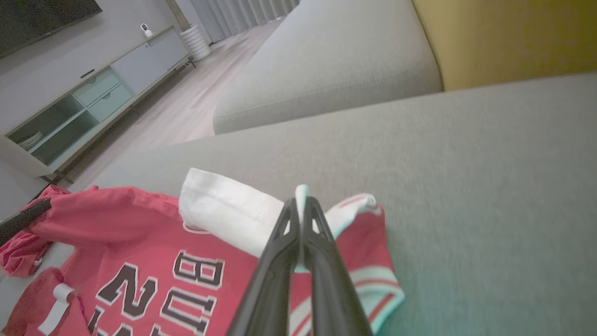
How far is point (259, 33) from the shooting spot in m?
2.909

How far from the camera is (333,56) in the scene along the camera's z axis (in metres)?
0.518

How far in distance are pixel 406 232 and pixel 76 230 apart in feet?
1.163

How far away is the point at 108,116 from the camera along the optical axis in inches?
77.29

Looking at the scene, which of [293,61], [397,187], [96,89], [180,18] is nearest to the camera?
[397,187]

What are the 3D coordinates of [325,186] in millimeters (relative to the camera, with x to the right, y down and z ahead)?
(26, 0, 228)

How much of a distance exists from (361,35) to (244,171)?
48.1cm

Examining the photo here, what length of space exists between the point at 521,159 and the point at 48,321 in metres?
0.493

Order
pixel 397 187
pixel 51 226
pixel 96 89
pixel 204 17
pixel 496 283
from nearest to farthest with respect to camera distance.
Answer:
pixel 496 283 < pixel 397 187 < pixel 51 226 < pixel 96 89 < pixel 204 17

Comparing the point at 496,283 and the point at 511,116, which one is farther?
the point at 511,116

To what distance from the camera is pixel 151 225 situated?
0.262 metres

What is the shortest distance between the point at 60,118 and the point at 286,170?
2.486m

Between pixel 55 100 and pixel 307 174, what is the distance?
94.42 inches

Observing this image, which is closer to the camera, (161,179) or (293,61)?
(161,179)

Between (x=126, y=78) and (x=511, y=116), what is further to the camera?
(x=126, y=78)

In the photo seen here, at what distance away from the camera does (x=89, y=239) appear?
26.7 cm

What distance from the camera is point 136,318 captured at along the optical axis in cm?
20.5

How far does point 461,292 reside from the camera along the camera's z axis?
136 millimetres

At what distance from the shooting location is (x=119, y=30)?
2.338 m

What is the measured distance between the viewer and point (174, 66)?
101.81 inches

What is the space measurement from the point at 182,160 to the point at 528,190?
1.451ft

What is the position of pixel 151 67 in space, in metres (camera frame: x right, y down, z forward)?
(-1.521, -1.231, 2.319)

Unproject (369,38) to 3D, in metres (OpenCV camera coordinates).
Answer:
(0.164, -0.345, 0.527)
